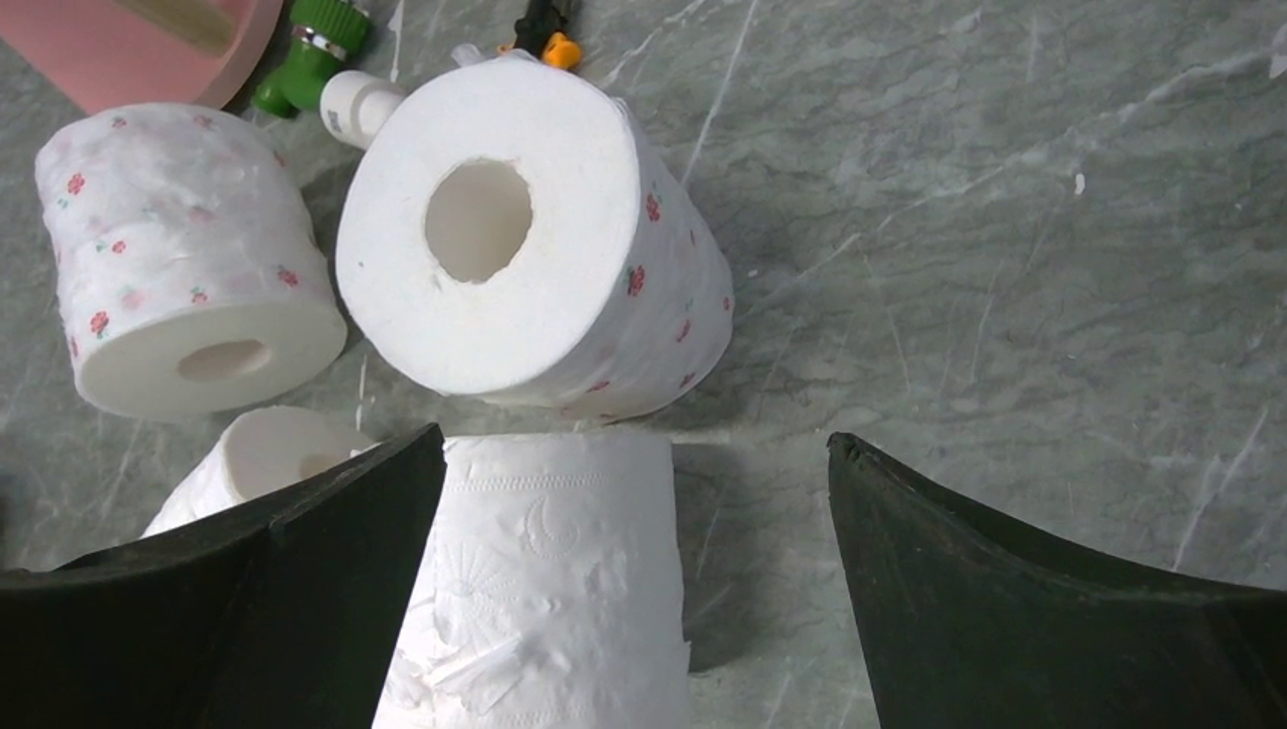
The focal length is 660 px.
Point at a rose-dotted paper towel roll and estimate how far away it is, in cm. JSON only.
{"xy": [202, 325], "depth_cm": 28.2}
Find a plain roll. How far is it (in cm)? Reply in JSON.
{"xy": [542, 646], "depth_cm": 19.1}
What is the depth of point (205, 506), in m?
0.24
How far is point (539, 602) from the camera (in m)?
0.19
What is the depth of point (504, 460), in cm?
19.7
